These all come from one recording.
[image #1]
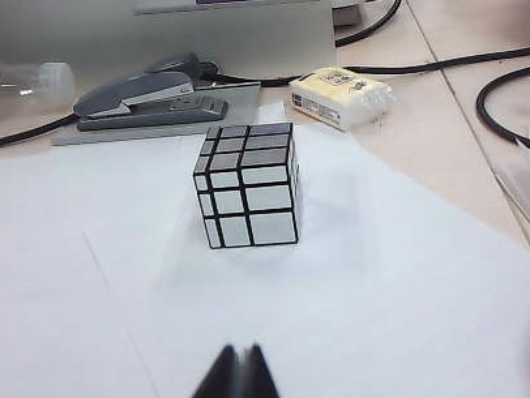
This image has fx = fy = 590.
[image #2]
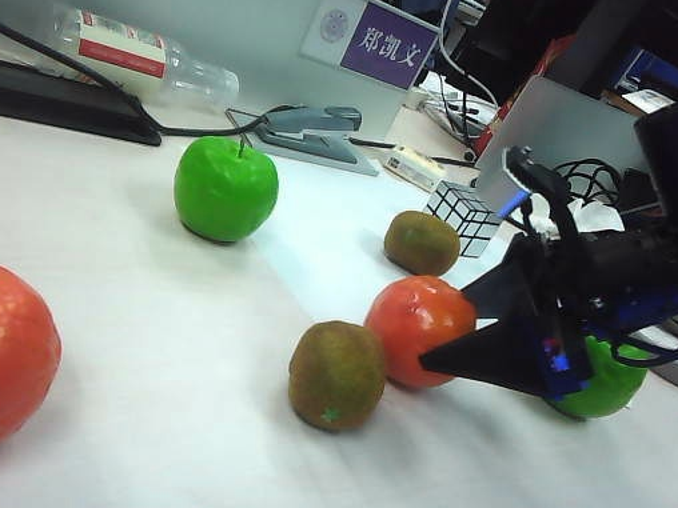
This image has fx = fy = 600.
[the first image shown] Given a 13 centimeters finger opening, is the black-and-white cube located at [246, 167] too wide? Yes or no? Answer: No.
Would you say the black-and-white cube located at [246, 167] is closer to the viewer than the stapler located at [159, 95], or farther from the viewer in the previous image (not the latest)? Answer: Closer.
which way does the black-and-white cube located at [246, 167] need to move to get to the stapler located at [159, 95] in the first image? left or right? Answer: Left.
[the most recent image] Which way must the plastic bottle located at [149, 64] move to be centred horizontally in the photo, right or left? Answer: Right.
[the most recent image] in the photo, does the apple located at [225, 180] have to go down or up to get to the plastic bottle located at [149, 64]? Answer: Up.
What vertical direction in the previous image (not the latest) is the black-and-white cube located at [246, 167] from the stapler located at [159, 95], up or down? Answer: Down.
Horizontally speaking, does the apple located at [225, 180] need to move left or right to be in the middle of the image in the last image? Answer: Right.
